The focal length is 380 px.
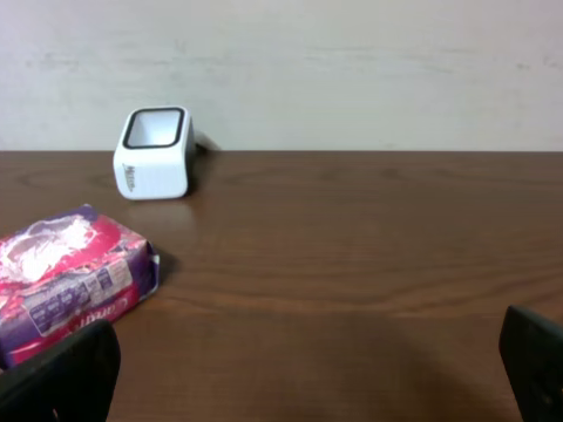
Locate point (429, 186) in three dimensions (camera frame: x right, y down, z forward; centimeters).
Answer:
(19.7, -3.2, 49.5)

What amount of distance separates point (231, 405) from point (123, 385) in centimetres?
8.0

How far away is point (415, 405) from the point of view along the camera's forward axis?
0.25 meters

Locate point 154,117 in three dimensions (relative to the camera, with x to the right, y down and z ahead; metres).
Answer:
(-0.168, -0.124, 0.513)

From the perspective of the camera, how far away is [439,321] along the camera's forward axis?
30.5 cm

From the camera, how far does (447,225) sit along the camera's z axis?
41.9 centimetres

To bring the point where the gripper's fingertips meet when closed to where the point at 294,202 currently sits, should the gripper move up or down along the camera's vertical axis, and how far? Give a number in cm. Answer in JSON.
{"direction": "up", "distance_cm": 4.5}

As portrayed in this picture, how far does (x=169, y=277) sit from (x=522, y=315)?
1.082 ft

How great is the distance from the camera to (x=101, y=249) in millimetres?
311

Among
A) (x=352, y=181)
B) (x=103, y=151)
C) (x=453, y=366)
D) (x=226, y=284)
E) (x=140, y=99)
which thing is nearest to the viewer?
(x=453, y=366)

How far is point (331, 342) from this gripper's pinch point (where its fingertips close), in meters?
0.21

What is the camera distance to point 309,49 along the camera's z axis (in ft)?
1.74

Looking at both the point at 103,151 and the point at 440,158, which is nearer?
the point at 440,158

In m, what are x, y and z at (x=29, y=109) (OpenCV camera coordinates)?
(-0.404, -0.163, 0.628)

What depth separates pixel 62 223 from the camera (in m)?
0.34

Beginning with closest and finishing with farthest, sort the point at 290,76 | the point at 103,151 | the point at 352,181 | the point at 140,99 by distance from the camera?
the point at 352,181, the point at 290,76, the point at 140,99, the point at 103,151

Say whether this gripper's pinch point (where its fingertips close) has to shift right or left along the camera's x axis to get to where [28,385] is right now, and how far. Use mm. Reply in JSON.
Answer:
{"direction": "left", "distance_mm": 49}

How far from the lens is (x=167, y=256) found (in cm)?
39.6

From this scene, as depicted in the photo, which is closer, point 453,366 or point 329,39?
point 453,366

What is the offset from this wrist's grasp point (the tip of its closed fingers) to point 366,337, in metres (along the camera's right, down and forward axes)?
(0.063, 0.065, 0.202)

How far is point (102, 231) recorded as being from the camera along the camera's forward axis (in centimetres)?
33.1

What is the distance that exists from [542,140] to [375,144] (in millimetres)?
258

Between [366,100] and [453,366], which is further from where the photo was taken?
[366,100]

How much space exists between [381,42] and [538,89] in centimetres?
24.2

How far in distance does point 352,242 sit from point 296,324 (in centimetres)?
12.6

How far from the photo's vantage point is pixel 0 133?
654 millimetres
